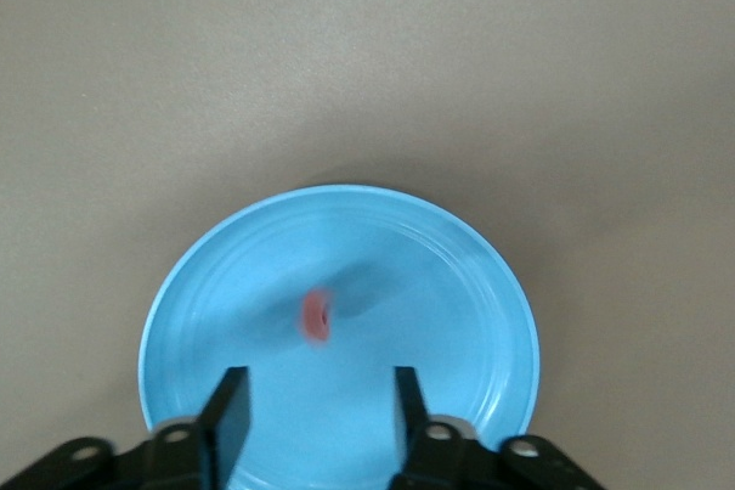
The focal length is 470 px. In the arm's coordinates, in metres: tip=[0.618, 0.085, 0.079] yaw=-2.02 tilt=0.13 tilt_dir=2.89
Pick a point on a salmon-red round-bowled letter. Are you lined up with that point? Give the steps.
Salmon-red round-bowled letter: pixel (318, 315)
Where the gripper would land: (325, 303)
Offset right in the image ≈ -0.004 m
Offset up in the image ≈ -0.006 m
Image right, in the arm's axes = (cos(yaw), sin(yaw)) = (cos(-2.02), sin(-2.02)) = (-0.434, -0.901)
Image up, in the arm's axes = (-sin(yaw), cos(yaw)) = (0.901, -0.434)
Move = offset right × image right + offset up × image up = -0.004 × (-0.434, -0.901) + (-0.006) × (0.901, -0.434) = (-0.004, 0.006) m
New position = tip + move = (0.618, 0.085) + (-0.004, 0.006) = (0.614, 0.091) m
Length of the move = √((-0.004)² + 0.006²) = 0.007 m
Lined up (within 0.02 m)? 0.007 < 0.02, so yes
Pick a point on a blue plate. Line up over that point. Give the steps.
Blue plate: pixel (444, 294)
Where the gripper would land: (325, 303)
Offset right in the image ≈ 0.061 m
Offset up in the image ≈ 0.002 m
Image right, in the arm's axes = (cos(yaw), sin(yaw)) = (cos(-2.02), sin(-2.02)) = (-0.434, -0.901)
Image up, in the arm's axes = (-sin(yaw), cos(yaw)) = (0.901, -0.434)
Move = offset right × image right + offset up × image up = 0.061 × (-0.434, -0.901) + 0.002 × (0.901, -0.434) = (-0.025, -0.056) m
New position = tip + move = (0.618, 0.085) + (-0.025, -0.056) = (0.593, 0.029) m
Length of the move = √((-0.025)² + (-0.056)²) = 0.061 m
Lined up before moving (within 0.02 m)? 0.061 ≥ 0.02, so no
